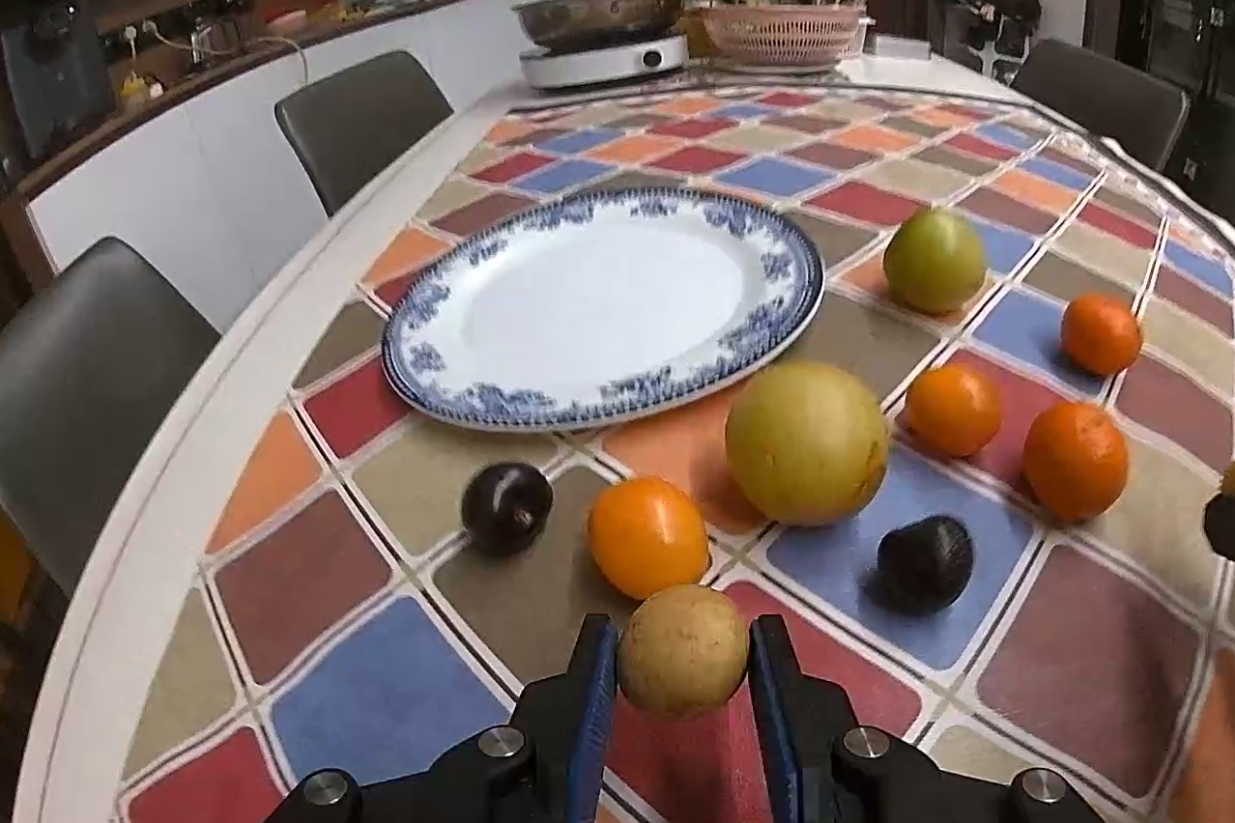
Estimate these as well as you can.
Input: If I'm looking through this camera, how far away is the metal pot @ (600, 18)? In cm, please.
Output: About 60.6 cm.
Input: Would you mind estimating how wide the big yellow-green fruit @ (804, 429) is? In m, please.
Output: About 0.046 m.
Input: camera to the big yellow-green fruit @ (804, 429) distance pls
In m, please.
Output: About 0.156 m.
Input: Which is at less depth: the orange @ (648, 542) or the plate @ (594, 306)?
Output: The orange.
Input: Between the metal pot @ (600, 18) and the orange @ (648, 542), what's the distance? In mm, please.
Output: About 781 mm.
